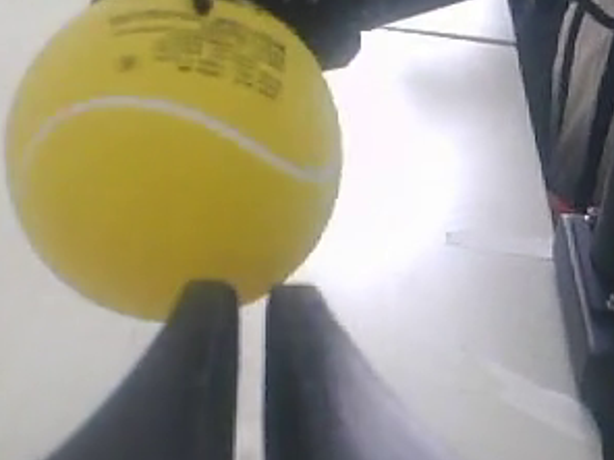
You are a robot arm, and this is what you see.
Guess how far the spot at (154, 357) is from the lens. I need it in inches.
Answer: About 3.7in.
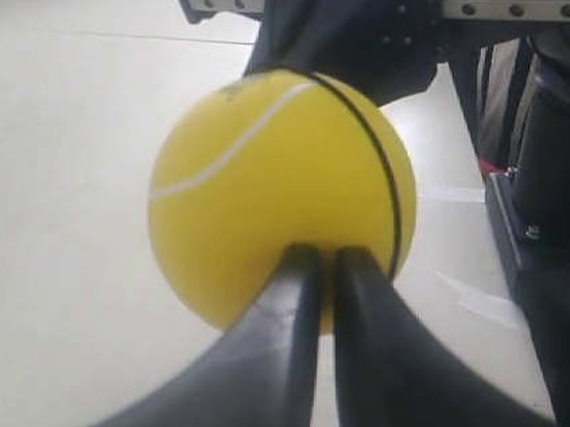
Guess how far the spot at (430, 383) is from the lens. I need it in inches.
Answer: About 2.9in.
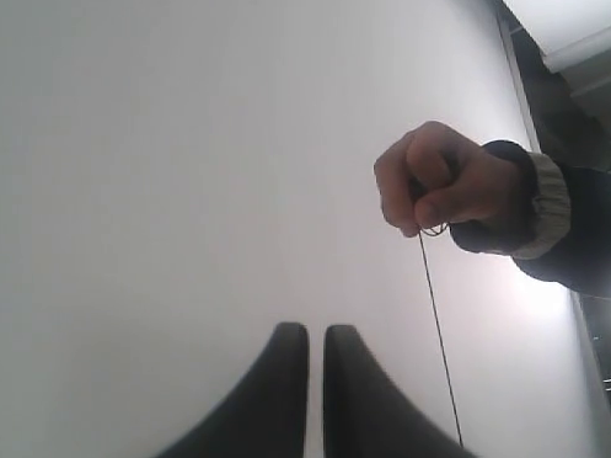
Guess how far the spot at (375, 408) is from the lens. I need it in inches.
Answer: About 3.4in.
